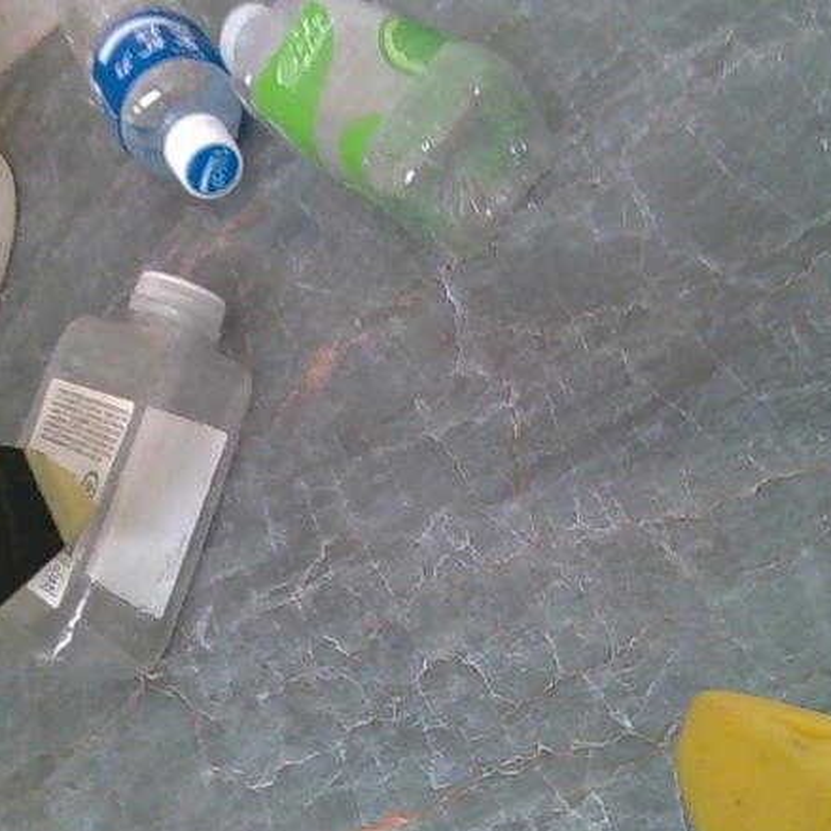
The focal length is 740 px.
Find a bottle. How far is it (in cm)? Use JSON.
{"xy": [156, 74], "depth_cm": 32.3}
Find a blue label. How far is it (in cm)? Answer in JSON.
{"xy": [214, 169], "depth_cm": 32.7}
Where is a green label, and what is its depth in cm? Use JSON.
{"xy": [290, 86], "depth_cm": 26.7}
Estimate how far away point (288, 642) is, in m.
0.278
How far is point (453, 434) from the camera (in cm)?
25.9
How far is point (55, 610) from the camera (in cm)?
29.4
